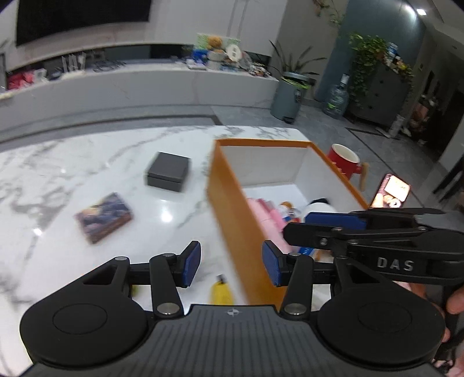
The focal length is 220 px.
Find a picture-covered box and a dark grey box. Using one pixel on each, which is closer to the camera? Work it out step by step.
Picture-covered box: at (103, 217), depth ≈ 29.7 cm
Dark grey box: at (169, 172), depth ≈ 39.0 cm
Comparison: 29.7 < 39.0
Closer to the camera: picture-covered box
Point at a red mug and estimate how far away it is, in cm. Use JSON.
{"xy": [345, 161], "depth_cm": 47.2}
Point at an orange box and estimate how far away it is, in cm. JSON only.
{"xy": [232, 203], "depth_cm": 29.8}
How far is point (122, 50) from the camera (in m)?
1.331
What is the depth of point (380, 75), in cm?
187.4
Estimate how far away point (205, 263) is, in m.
0.313
